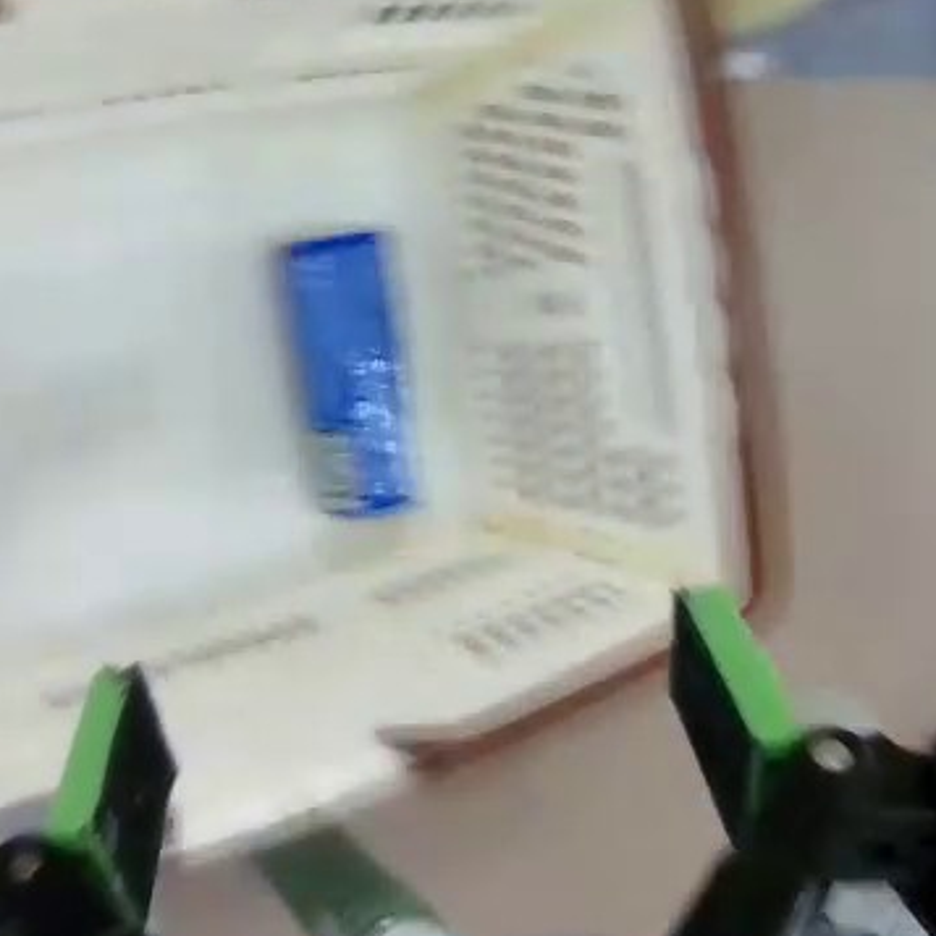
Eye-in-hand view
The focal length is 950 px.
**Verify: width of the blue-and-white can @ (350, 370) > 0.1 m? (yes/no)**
No.

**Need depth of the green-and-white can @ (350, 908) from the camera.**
~37.4 cm.

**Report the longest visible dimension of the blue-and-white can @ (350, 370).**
~14.0 cm.

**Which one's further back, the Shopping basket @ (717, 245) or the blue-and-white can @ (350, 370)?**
The blue-and-white can.

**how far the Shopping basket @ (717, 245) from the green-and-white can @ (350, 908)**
~31.7 cm.

